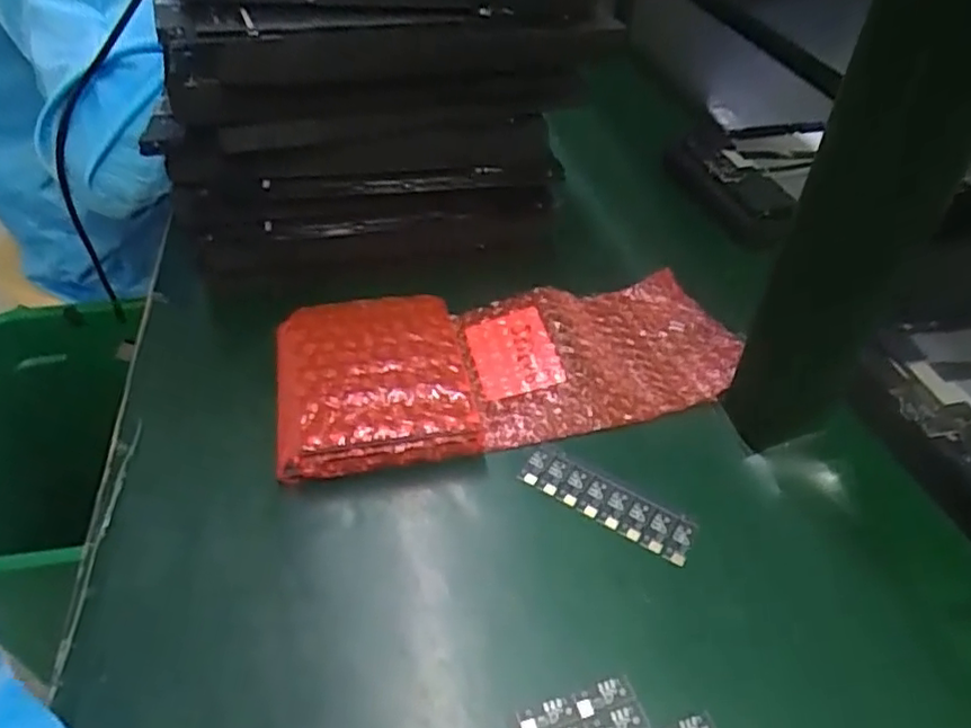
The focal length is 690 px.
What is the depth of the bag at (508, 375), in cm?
41.9
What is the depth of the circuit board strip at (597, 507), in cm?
35.9
